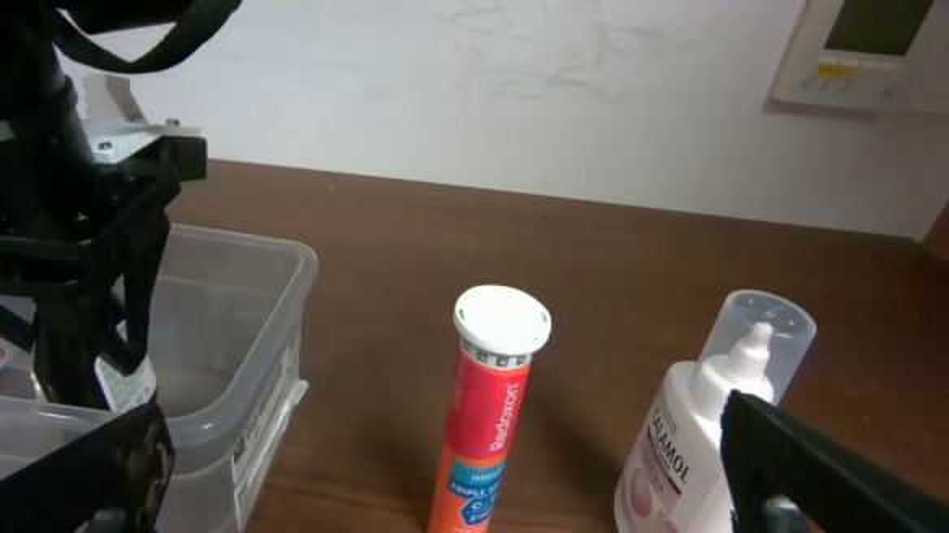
> From the tips of the fingers, how far is it to the white bottle? (in mm) Roughly is fine.
177 millimetres
